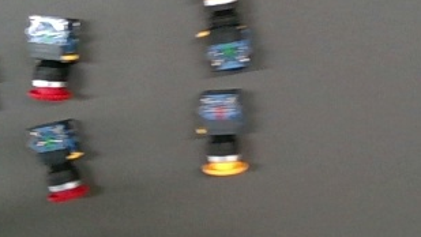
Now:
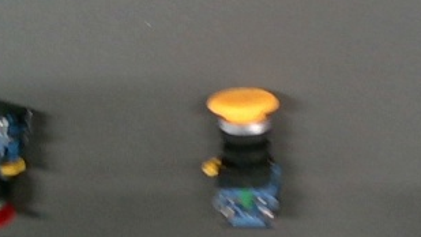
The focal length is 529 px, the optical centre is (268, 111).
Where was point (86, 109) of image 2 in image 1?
[115, 13]
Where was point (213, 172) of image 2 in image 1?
[204, 34]
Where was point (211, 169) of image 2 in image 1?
[203, 33]
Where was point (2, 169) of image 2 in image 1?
[63, 57]
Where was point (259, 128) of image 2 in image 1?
out of view
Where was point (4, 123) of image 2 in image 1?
[62, 23]
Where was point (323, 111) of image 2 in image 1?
out of view
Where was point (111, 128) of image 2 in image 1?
[133, 24]
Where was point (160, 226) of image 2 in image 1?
[173, 90]
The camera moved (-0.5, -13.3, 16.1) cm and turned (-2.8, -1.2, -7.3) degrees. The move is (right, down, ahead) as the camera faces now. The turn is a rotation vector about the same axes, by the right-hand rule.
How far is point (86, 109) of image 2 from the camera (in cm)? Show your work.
Same point in image 1: (115, 13)
Lens distortion: small
With the camera's turn undone = (115, 13) rotated by (2.8, 1.2, 7.3) degrees = (141, -31)
Shift in y = -31 - 109 = -140 px
Pixels from centre = -31 - 111 = -142 px
Depth = (focal length · move down - pixels from centre · move ahead) / shift = (529 · (-13.3) - (-142) · 16.1) / (-140) = (-7035.7 - (-2286.2)) / (-140) = -4749.5 / (-140) = 33.9 cm
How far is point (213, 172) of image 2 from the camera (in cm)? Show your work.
Same point in image 1: (204, 34)
Lens distortion: small
With the camera's turn undone = (204, 34) rotated by (2.8, 1.2, 7.3) degrees = (227, 1)
Shift in y = 1 - 172 = -171 px
Pixels from centre = 1 - 111 = -110 px
Depth = (focal length · move down - pixels from centre · move ahead) / shift = (529 · (-13.3) - (-110) · 16.1) / (-171) = (-7035.7 - (-1771)) / (-171) = -5264.7 / (-171) = 30.8 cm
